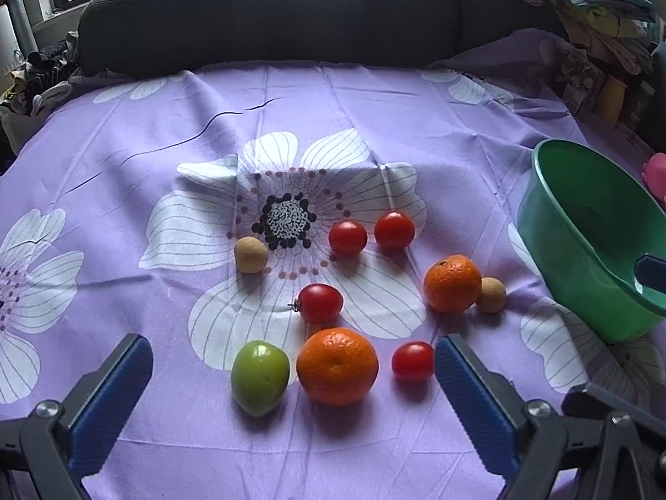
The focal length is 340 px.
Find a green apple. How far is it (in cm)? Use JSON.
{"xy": [259, 378], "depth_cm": 17.4}
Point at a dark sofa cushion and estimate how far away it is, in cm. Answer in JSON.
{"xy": [263, 8], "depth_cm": 49.2}
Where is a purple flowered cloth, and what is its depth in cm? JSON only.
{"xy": [351, 112], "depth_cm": 40.2}
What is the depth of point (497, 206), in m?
0.26
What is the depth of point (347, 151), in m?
0.31
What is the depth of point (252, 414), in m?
0.17
